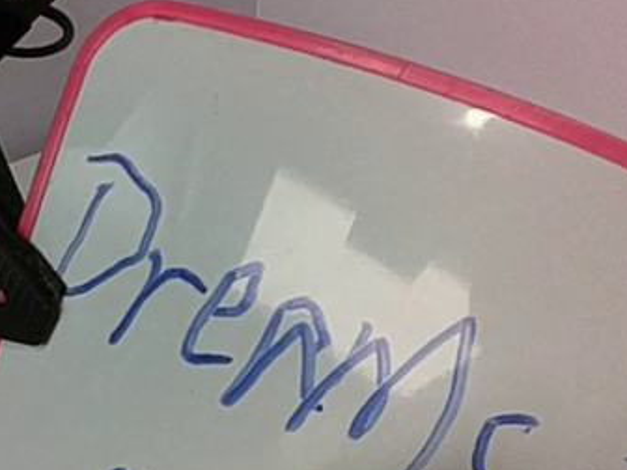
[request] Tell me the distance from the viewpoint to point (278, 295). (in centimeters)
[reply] 15.5 centimeters.
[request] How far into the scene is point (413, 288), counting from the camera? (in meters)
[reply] 0.145 meters.
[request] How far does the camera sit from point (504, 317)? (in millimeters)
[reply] 139 millimeters.
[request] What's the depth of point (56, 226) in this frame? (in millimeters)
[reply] 176 millimeters.
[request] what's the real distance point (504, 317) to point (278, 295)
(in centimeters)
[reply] 5.4 centimeters.
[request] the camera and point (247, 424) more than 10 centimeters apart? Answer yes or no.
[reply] Yes.
